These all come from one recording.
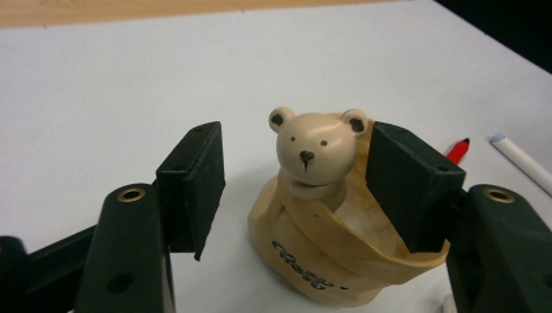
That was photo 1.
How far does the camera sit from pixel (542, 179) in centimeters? 25.2
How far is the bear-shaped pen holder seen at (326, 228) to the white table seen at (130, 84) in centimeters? 20.5
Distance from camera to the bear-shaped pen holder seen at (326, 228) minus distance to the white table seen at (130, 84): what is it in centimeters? -12.5
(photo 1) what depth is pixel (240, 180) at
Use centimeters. 19.6
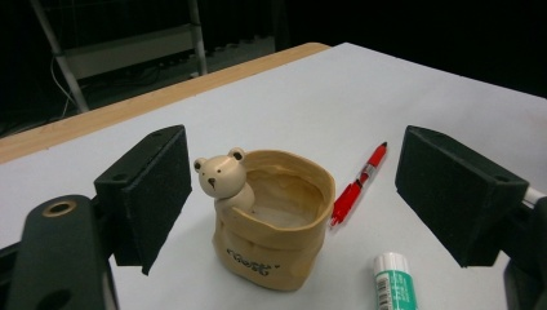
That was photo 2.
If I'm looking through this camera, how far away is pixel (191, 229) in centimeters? 24.5
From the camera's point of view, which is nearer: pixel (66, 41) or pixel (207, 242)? pixel (207, 242)
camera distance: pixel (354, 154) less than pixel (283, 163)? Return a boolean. false
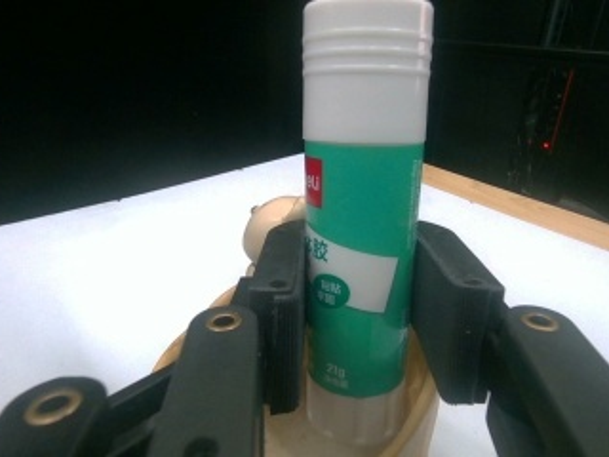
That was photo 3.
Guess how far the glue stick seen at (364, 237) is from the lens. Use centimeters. 8.1
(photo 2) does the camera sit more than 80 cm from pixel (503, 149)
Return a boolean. false
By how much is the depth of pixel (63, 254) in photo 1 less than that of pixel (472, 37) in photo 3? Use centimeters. 116.7
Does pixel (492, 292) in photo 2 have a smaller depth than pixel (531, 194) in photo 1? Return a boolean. true
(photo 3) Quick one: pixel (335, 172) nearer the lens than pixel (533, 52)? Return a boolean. true
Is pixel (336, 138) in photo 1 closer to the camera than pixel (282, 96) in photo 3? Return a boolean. true
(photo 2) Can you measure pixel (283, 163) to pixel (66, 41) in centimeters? 196.7
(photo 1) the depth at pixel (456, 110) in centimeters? 30.9
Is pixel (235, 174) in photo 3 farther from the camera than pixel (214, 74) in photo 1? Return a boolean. true
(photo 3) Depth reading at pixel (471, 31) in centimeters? 122.8
